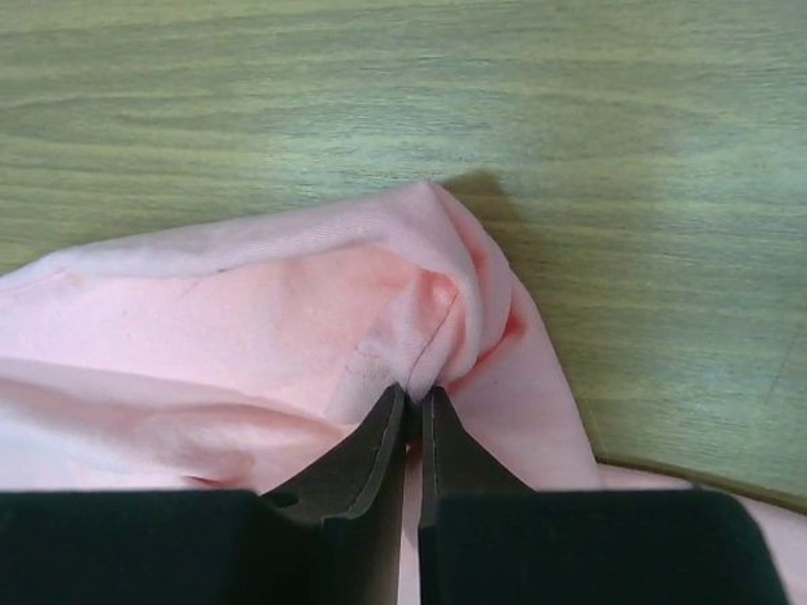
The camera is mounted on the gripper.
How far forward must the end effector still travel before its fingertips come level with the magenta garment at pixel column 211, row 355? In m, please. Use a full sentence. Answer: The approach depth from the fingertips to the magenta garment at pixel column 211, row 355 is about 0.042 m.
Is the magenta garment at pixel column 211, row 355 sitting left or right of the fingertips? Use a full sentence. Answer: From the hand's current position, the magenta garment at pixel column 211, row 355 is to the left.
